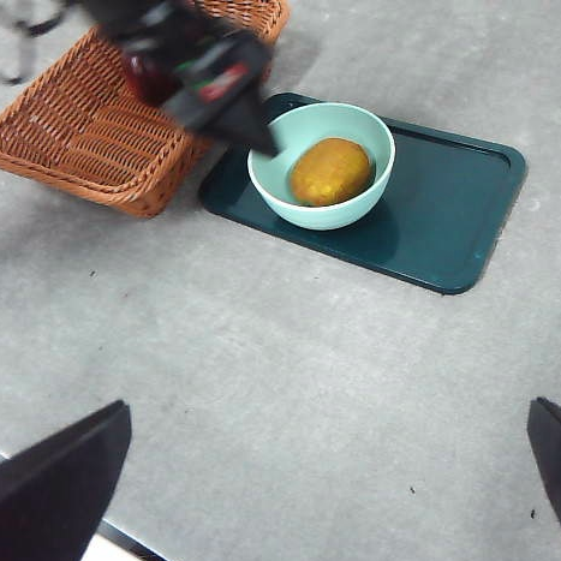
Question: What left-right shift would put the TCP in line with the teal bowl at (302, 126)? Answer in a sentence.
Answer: With respect to the gripper tips, the lateral displacement of the teal bowl at (302, 126) is 2.4 cm to the left.

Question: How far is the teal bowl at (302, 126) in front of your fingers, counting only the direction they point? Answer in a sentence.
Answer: In the pointing direction, the distance still to close between the jaws and the teal bowl at (302, 126) is 38.7 cm.

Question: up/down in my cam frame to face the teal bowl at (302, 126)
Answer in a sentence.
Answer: Judging by the wrist camera, the tool tip reaches alignment with the teal bowl at (302, 126) by moving up.

